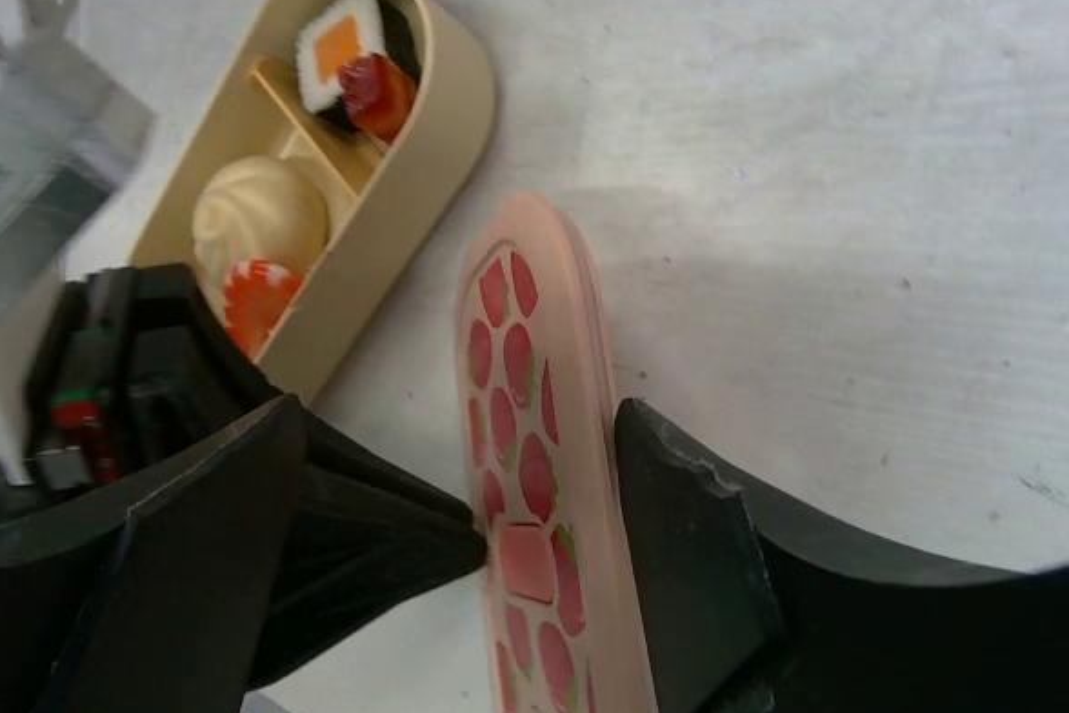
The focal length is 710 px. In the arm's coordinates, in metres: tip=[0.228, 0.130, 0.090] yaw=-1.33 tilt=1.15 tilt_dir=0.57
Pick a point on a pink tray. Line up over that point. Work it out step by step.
Pink tray: pixel (529, 381)
Spot straight below the gripper: (531, 422)
Gap right in the picture: about -0.001 m
Gap up in the picture: about 0.009 m
Picture right, in the arm's axes = (cos(yaw), sin(yaw)) = (cos(-1.33), sin(-1.33)) = (0.238, -0.971)
Picture up, in the arm's axes = (-sin(yaw), cos(yaw)) = (0.971, 0.238)
Move = gap right * picture right + gap up * picture up = -0.001 * (0.238, -0.971) + 0.009 * (0.971, 0.238) = (0.009, 0.003) m
Target = tip + move = (0.228, 0.130) + (0.009, 0.003) = (0.237, 0.133) m
Length of the move = sqrt(0.009^2 + 0.003^2) = 0.009 m
Lined up before the move (within 0.02 m)? 0.009 < 0.02, so yes
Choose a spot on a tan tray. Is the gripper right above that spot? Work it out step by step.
Tan tray: pixel (388, 199)
Spot straight below the gripper: (531, 422)
Gap right in the picture: about -0.062 m
Gap up in the picture: about 0.072 m
Picture right, in the arm's axes = (cos(yaw), sin(yaw)) = (cos(-1.33), sin(-1.33)) = (0.238, -0.971)
Picture up, in the arm's axes = (-sin(yaw), cos(yaw)) = (0.971, 0.238)
Move = gap right * picture right + gap up * picture up = -0.062 * (0.238, -0.971) + 0.072 * (0.971, 0.238) = (0.055, 0.077) m
Target = tip + move = (0.228, 0.130) + (0.055, 0.077) = (0.283, 0.207) m
Length of the move = sqrt(0.055^2 + 0.077^2) = 0.095 m
Lined up (within 0.02 m)? 0.095 >= 0.02, so no
